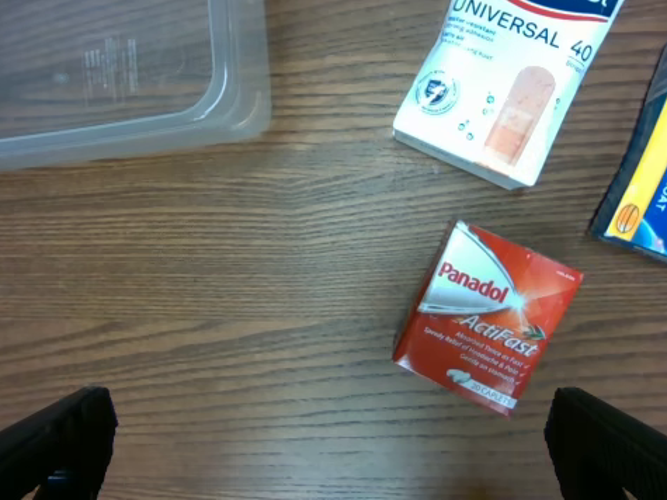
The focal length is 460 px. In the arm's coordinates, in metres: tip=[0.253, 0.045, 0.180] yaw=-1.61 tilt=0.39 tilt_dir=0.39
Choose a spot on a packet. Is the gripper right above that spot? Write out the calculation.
Packet: pixel (507, 62)
Spot straight below the gripper: (377, 278)
Gap right in the picture ≈ 0.065 m
Gap up in the picture ≈ 0.115 m
Picture right, in the arm's axes = (cos(yaw), sin(yaw)) = (cos(-1.61), sin(-1.61)) = (-0.039, -0.999)
Picture up, in the arm's axes = (-sin(yaw), cos(yaw)) = (0.999, -0.039)
Move = gap right × picture right + gap up × picture up = 0.065 × (-0.039, -0.999) + 0.115 × (0.999, -0.039) = (0.112, -0.069) m
Target = tip + move = (0.253, 0.045) + (0.112, -0.069) = (0.365, -0.024) m
Distance to move = √(0.112² + (-0.069)²) = 0.132 m
Lined up (within 0.02 m)? 0.132 ≥ 0.02, so no
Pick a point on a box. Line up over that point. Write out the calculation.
Box: pixel (499, 291)
Spot straight below the gripper: (377, 278)
Gap right in the picture ≈ 0.066 m
Gap up in the picture ≈ 0.001 m
Picture right, in the arm's axes = (cos(yaw), sin(yaw)) = (cos(-1.61), sin(-1.61)) = (-0.039, -0.999)
Picture up, in the arm's axes = (-sin(yaw), cos(yaw)) = (0.999, -0.039)
Move = gap right × picture right + gap up × picture up = 0.066 × (-0.039, -0.999) + 0.001 × (0.999, -0.039) = (-0.002, -0.066) m
Target = tip + move = (0.253, 0.045) + (-0.002, -0.066) = (0.251, -0.021) m
Distance to move = √((-0.002)² + (-0.066)²) = 0.066 m
Lined up to begin with (within 0.02 m)? 0.066 ≥ 0.02, so no
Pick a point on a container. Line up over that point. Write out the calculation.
Container: pixel (86, 77)
Spot straight below the gripper: (377, 278)
Gap right in the picture ≈ -0.200 m
Gap up in the picture ≈ 0.132 m
Picture right, in the arm's axes = (cos(yaw), sin(yaw)) = (cos(-1.61), sin(-1.61)) = (-0.039, -0.999)
Picture up, in the arm's axes = (-sin(yaw), cos(yaw)) = (0.999, -0.039)
Move = gap right × picture right + gap up × picture up = -0.200 × (-0.039, -0.999) + 0.132 × (0.999, -0.039) = (0.140, 0.195) m
Target = tip + move = (0.253, 0.045) + (0.140, 0.195) = (0.393, 0.240) m
Distance to move = √(0.140² + 0.195²) = 0.240 m
Lined up to begin with (within 0.02 m)? 0.240 ≥ 0.02, so no
